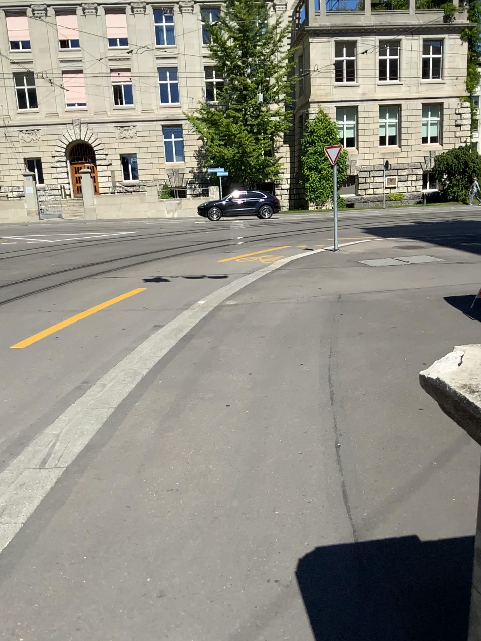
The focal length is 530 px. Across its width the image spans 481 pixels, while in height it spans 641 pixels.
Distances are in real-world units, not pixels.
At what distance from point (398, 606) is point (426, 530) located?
45 centimetres

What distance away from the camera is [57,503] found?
8.54ft

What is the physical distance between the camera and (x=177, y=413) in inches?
139

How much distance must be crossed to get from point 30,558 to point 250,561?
0.91m

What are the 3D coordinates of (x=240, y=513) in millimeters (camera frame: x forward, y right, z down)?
(2369, -4, 865)

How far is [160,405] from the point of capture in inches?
145

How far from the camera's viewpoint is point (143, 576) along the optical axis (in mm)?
2018

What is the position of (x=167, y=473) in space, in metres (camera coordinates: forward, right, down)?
(2.78, -0.38, 0.81)

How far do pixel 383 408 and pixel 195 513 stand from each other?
1521 mm

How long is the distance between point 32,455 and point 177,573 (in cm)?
144

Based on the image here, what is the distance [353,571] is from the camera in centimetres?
198

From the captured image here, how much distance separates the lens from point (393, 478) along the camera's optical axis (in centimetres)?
258

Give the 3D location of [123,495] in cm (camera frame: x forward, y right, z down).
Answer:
(260, -58, 87)

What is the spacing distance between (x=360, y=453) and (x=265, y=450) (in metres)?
0.51

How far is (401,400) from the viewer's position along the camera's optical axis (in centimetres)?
348

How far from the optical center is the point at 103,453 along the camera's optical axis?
308 cm

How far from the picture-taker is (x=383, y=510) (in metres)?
2.33
